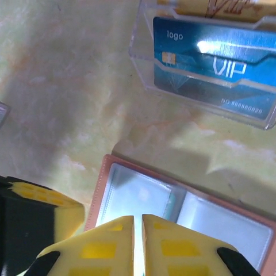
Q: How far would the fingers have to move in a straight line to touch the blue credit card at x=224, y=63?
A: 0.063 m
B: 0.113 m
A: B: 0.113 m
